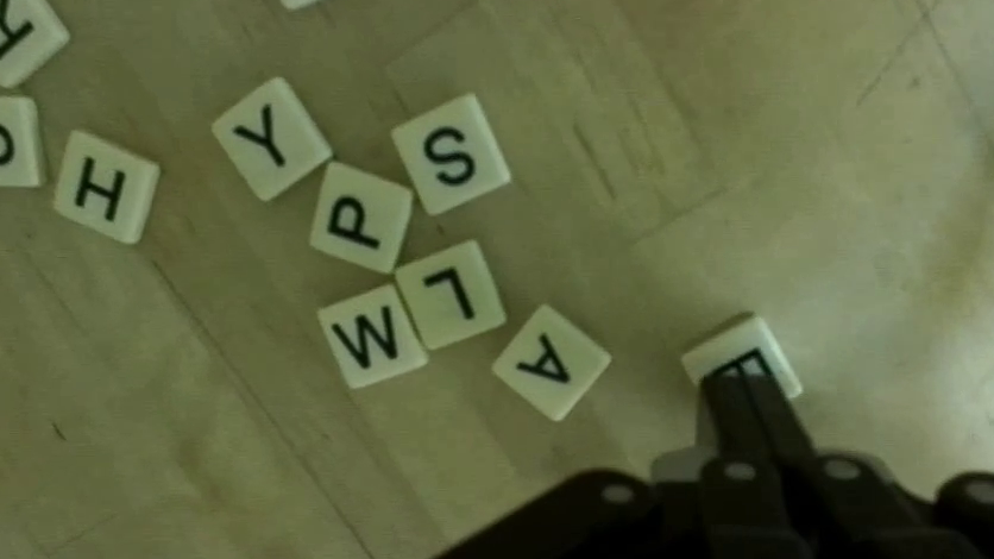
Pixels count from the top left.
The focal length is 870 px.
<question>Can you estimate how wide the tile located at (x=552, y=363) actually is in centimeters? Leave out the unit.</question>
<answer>1.9</answer>
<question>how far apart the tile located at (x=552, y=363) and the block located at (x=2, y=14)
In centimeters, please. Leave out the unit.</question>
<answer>13.2</answer>
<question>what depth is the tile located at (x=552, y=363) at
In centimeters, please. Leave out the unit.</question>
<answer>18.4</answer>
